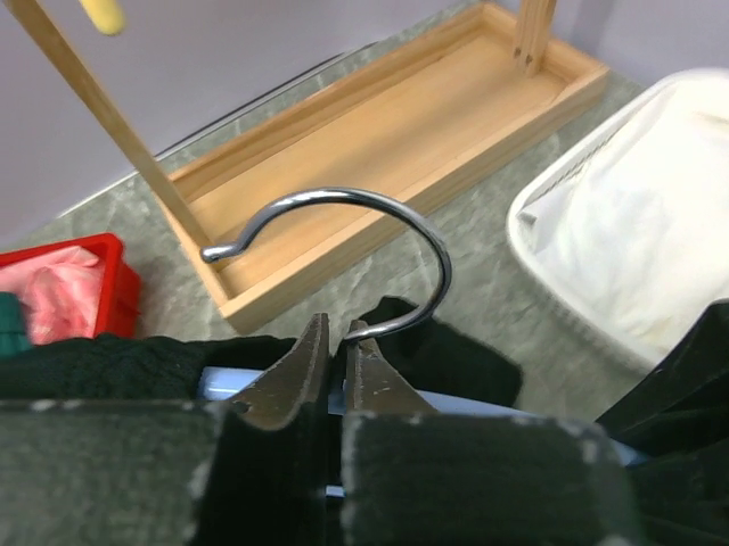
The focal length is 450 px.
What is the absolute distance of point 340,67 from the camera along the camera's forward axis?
725 mm

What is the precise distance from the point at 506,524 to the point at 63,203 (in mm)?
771

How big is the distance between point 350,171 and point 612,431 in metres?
0.481

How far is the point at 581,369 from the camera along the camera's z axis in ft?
1.431

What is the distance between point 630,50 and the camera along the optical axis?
645 millimetres

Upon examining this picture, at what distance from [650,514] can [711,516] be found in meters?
0.018

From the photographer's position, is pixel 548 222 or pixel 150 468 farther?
pixel 548 222

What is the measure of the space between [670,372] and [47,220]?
76.0 centimetres

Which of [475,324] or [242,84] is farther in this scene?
[242,84]

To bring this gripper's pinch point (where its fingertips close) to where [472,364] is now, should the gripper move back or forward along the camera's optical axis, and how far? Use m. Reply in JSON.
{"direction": "forward", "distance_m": 0.249}

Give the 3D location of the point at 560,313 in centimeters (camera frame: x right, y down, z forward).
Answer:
(19.7, 3.7, 44.2)

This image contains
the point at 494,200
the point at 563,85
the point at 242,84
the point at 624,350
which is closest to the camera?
the point at 624,350

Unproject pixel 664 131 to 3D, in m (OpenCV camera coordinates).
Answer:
(0.333, -0.160, 0.486)

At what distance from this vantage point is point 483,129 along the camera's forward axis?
0.603 metres

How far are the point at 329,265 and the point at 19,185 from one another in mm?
449

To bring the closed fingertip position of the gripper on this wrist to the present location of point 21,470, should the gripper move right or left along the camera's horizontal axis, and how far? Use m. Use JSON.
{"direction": "left", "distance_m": 0.018}

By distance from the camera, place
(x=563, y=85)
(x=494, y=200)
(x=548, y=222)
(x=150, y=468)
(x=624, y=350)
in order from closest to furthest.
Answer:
(x=150, y=468) < (x=624, y=350) < (x=548, y=222) < (x=494, y=200) < (x=563, y=85)

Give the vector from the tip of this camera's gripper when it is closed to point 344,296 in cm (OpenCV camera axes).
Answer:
(-1.5, 0.6, 36.3)

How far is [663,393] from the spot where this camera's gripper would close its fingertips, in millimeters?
121

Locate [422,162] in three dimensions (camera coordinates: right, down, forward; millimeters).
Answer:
(78, -150, 589)

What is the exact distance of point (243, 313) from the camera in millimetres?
472

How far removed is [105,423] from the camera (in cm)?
3.3

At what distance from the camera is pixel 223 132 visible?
68.5 centimetres

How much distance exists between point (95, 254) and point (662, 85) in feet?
2.203

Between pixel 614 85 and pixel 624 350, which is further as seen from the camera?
pixel 614 85

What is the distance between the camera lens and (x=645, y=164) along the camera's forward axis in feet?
1.542

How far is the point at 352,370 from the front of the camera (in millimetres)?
97
